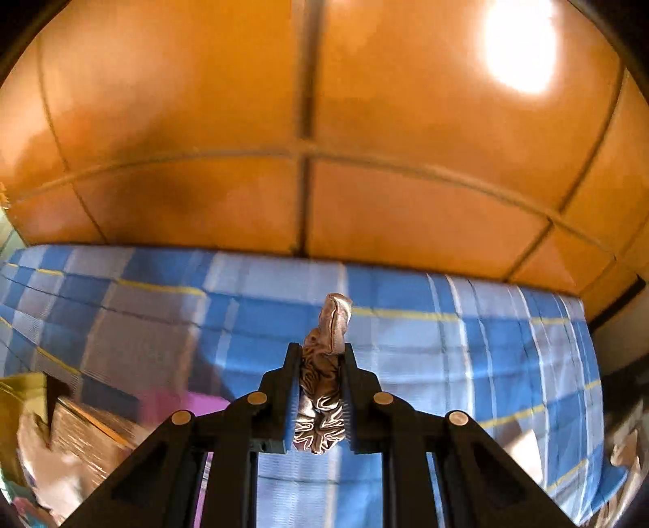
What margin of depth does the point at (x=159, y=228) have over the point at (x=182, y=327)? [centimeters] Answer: 5.6 centimeters.
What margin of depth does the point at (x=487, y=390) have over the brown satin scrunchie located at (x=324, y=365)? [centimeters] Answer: 14.9 centimeters.
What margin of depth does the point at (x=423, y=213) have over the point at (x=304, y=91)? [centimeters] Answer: 10.5 centimeters.
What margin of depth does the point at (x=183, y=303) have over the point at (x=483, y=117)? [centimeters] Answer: 11.9 centimeters.
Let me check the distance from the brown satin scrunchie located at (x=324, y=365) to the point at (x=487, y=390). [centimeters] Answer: 28.6 centimeters.
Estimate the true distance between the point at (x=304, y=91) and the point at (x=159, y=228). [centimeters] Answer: 28.9 centimeters.
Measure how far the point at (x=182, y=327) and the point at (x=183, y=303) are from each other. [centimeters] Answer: 3.4 centimeters.
